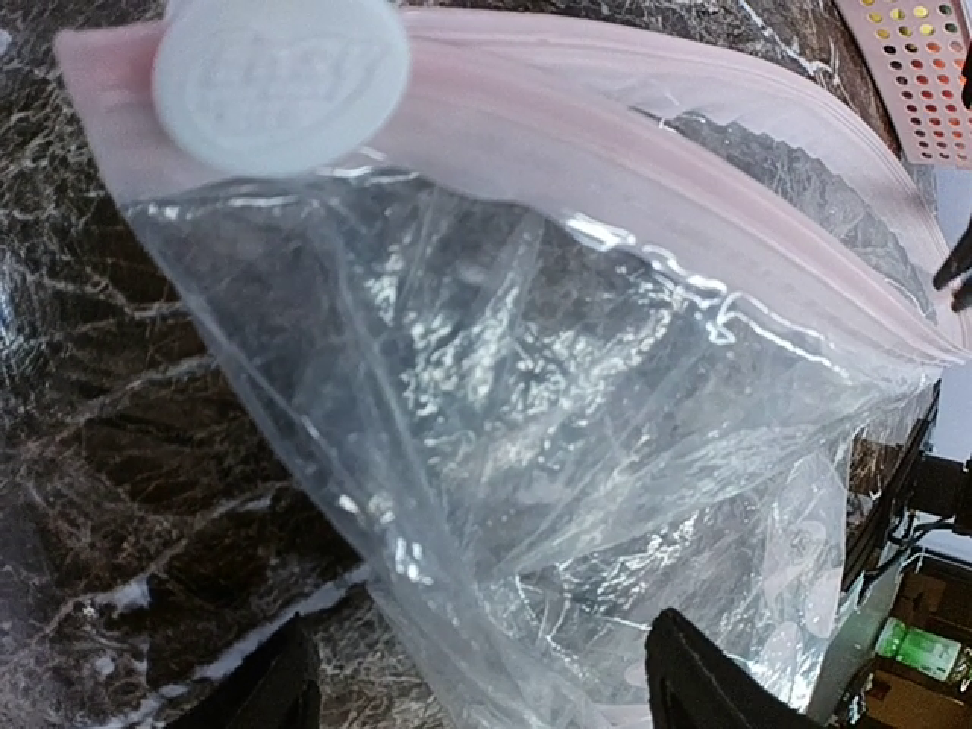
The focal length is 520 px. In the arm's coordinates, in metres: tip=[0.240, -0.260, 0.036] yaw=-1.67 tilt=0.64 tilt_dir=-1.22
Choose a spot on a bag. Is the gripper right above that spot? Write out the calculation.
Bag: at (571, 372)
Spot straight below the gripper: (430, 592)
Gap right in the image ≈ 0.041 m
Gap up in the image ≈ 0.047 m
Image right, in the arm's axes = (cos(yaw), sin(yaw)) = (cos(-1.67), sin(-1.67)) = (-0.099, -0.995)
Image up, in the arm's axes = (-sin(yaw), cos(yaw)) = (0.995, -0.099)
Move = gap right · image right + gap up · image up = 0.041 · (-0.099, -0.995) + 0.047 · (0.995, -0.099) = (0.043, -0.045) m
New position = tip + move = (0.240, -0.260) + (0.043, -0.045) = (0.283, -0.305) m
Length of the move = √(0.043² + (-0.045)²) = 0.062 m
Lined up (within 0.02 m)? 0.062 ≥ 0.02, so no
